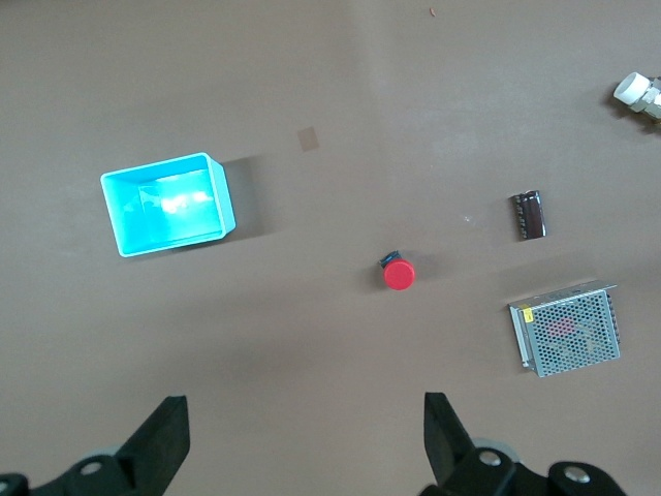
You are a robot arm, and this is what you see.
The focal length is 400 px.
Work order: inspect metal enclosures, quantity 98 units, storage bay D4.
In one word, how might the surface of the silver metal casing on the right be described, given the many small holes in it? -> Perforated
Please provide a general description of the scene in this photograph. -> Several objects are spread out across a plain, greyish-brown surface, including a bright blue open container, a small item with a round red top, a dark cylindrical component, a metal unit with a perforated casing, and a partly visible clear container with a white cap. Two black gripper fingers extend into view from the bottom edge.
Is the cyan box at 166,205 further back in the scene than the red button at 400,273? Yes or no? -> yes
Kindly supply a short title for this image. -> Assorted Items Before a Robotic Gripper
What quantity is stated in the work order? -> The work order states a quantity of 98 units.
